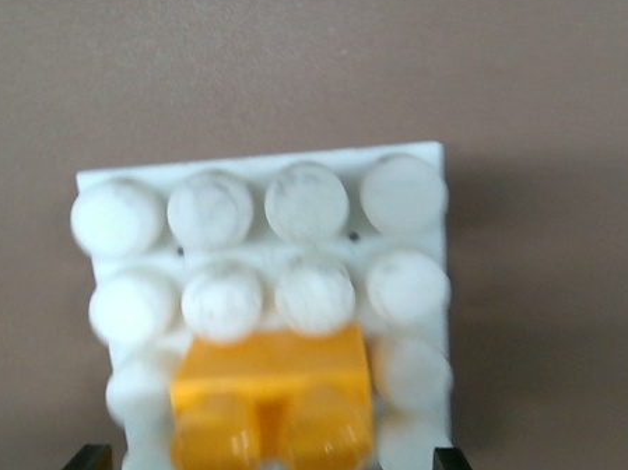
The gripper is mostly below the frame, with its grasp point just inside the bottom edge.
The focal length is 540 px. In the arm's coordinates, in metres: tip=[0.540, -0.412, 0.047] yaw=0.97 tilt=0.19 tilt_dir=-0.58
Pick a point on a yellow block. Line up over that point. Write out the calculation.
Yellow block: at (266, 395)
Where the gripper would land: (276, 447)
Gap right in the image ≈ -0.003 m
Gap up in the image ≈ 0.017 m
Image right, in the arm's axes = (cos(yaw), sin(yaw)) = (cos(0.97), sin(0.97)) = (0.565, 0.825)
Image up, in the arm's axes = (-sin(yaw), cos(yaw)) = (-0.825, 0.565)
Move = gap right × image right + gap up × image up = -0.003 × (0.565, 0.825) + 0.017 × (-0.825, 0.565) = (-0.016, 0.007) m
Target = tip + move = (0.540, -0.412) + (-0.016, 0.007) = (0.524, -0.405) m
Length of the move = √((-0.016)² + 0.007²) = 0.017 m
Lined up before the move (within 0.02 m)? 0.017 < 0.02, so yes
